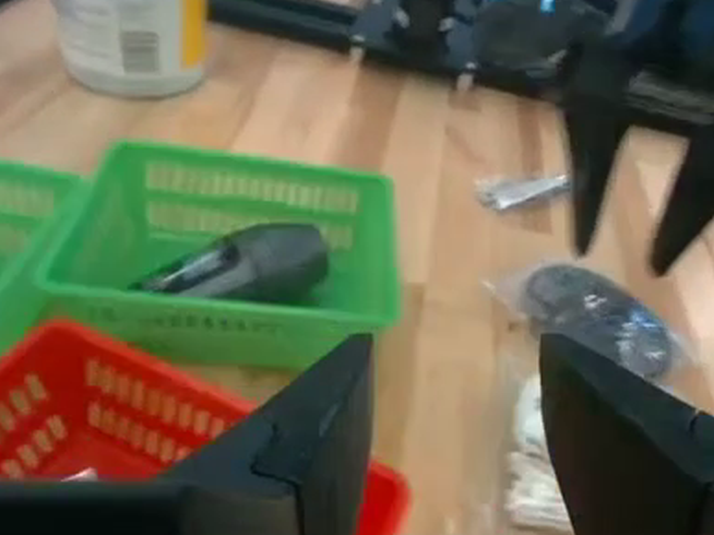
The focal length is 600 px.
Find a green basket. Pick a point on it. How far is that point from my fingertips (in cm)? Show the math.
Where the fingertips would meet: at (466, 355), depth ~ 11.0 cm
Green basket: at (214, 246), depth ~ 30.3 cm
Ahead = object depth - fingertip depth = 30.3 - 11.0 = 19.3 cm
Right of the fingertips ~ -11.0 cm
Down from the fingertips ~ -2.2 cm
Straight-line distance = sqrt(ahead**2 + right**2 + down**2) = sqrt(19.3**2 + (-11.0)**2 + (-2.2)**2) = 22.3 cm
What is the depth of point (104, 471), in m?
0.244
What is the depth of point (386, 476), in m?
0.212
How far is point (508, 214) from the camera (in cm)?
44.1
